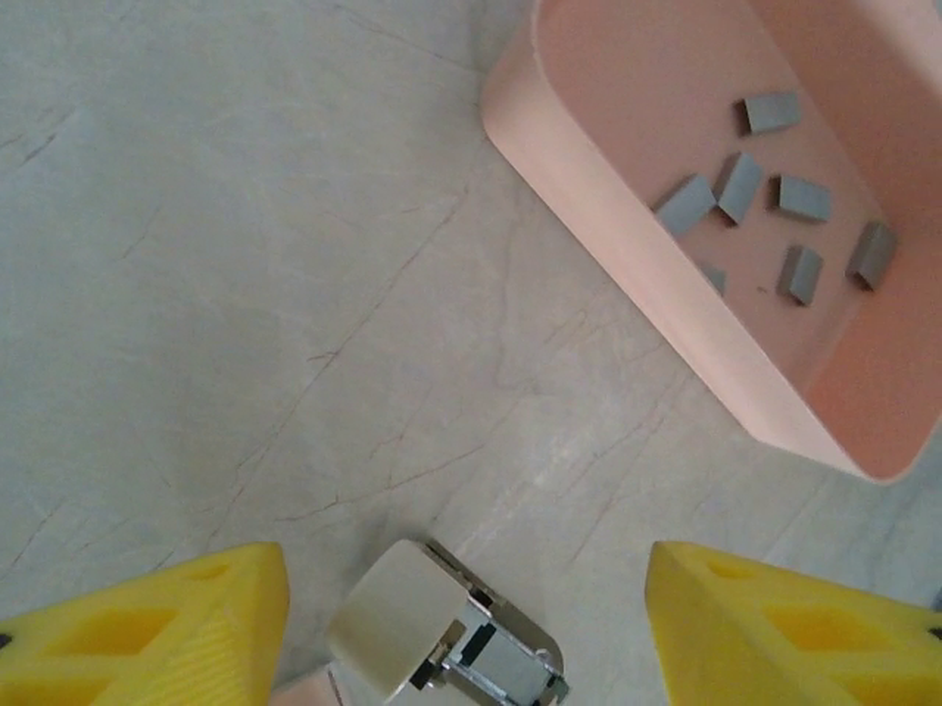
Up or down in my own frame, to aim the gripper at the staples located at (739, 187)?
For pointing at the staples located at (739, 187), the required vertical shift in gripper coordinates is up.

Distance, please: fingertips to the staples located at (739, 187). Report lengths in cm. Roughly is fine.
The fingertips are 17cm from the staples located at (739, 187).

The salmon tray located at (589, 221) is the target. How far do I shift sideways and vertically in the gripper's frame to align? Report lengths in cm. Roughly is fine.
In the gripper's frame, pointing the fingers straight at the salmon tray located at (589, 221) calls for a shift of 4cm right and 3cm up.

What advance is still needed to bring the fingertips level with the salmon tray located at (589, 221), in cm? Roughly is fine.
10cm.

